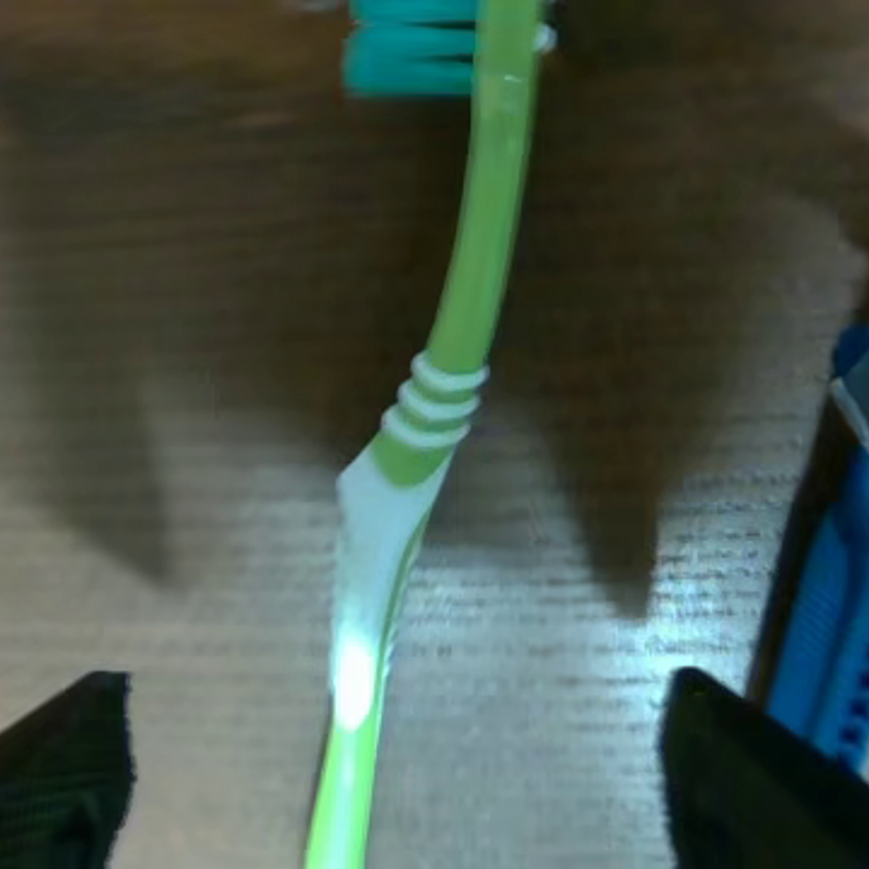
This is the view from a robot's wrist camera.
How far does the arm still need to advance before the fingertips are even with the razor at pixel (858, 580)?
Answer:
0.6cm.
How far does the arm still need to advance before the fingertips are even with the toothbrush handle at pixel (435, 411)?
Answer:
0.8cm.
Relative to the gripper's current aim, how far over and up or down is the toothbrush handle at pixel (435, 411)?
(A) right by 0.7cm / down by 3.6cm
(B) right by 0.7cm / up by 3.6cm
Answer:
(B) right by 0.7cm / up by 3.6cm
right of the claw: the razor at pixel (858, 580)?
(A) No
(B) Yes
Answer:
(B) Yes
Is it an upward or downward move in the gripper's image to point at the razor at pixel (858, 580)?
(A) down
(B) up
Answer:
(B) up
